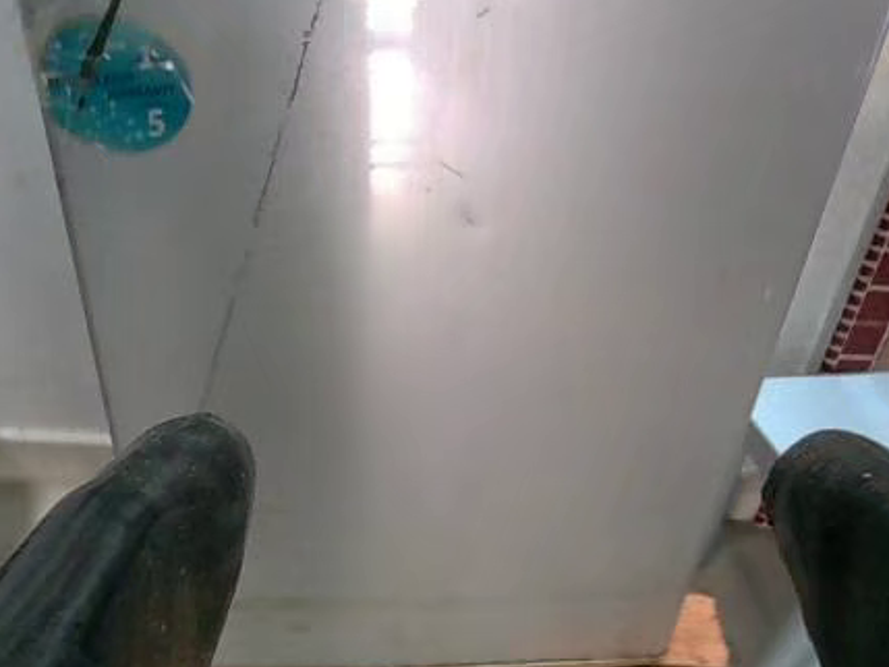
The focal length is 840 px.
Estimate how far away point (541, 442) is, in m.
0.572
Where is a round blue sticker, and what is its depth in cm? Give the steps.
Pixel: (117, 85)
Edge pixels: (43, 76), (191, 97)
Size in pixels = sqrt((191 - 43)**2 + (97 - 76)**2) = 149 px
True size ~ 7.0 cm
Distance = focal length * true size / size in pixels = 840 * 7.0 / 149 = 39.5 cm
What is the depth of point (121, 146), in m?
0.426
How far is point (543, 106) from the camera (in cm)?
43.3
